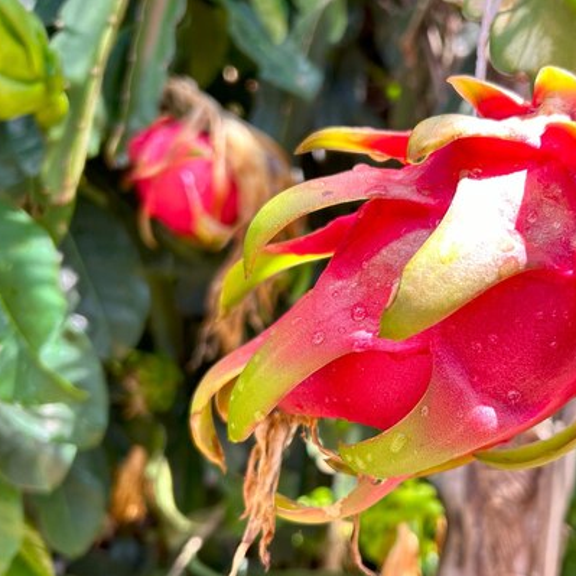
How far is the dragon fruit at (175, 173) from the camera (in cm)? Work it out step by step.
Edge pixels: (180, 119), (180, 236)
Real size: about 9.7 cm
Size in pixels = 236 - 119 = 117 px
Focal length: about 830 px
Depth = focal length * real size / size in pixels = 830 * 9.7 / 117 = 68.8 cm
